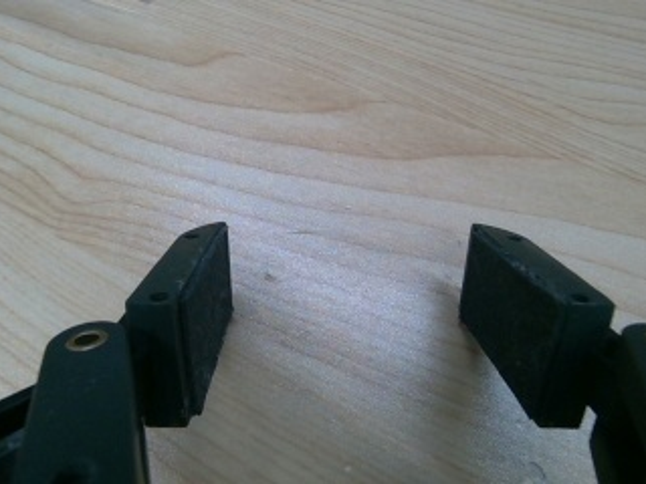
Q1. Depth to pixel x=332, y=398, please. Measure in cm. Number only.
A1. 9.8

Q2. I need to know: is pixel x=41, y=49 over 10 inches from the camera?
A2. No

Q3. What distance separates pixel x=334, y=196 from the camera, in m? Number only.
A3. 0.124

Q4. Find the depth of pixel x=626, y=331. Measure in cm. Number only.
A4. 6.6

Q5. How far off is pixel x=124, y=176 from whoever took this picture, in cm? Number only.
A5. 12.6

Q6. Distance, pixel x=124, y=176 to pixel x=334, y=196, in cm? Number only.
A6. 6.1

